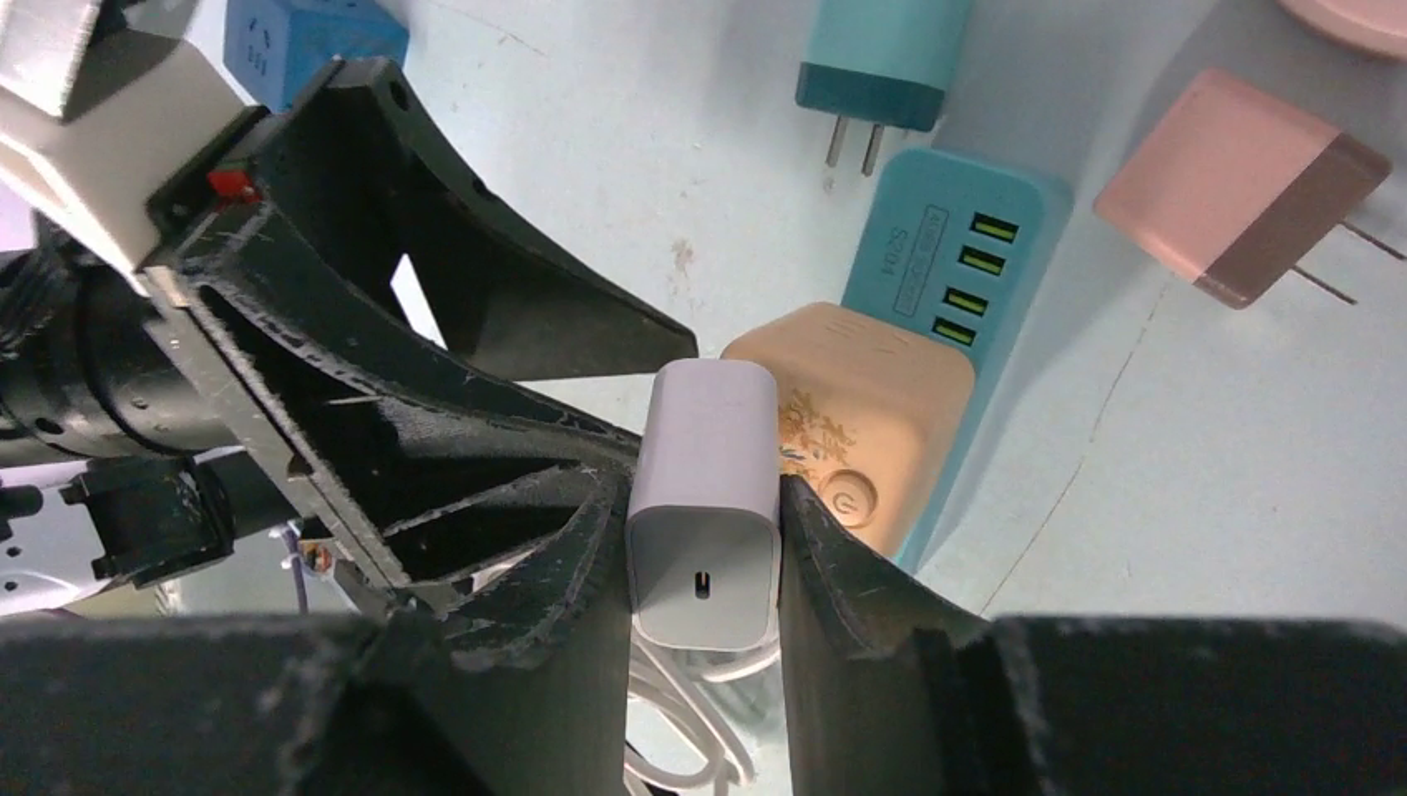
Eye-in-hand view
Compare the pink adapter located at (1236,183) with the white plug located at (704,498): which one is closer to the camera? the white plug
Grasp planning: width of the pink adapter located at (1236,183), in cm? 4.4 cm
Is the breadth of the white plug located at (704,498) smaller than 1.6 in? yes
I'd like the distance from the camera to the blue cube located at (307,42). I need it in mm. 329 mm
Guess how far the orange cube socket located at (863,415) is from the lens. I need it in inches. 6.4 in
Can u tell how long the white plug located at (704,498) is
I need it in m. 0.058 m
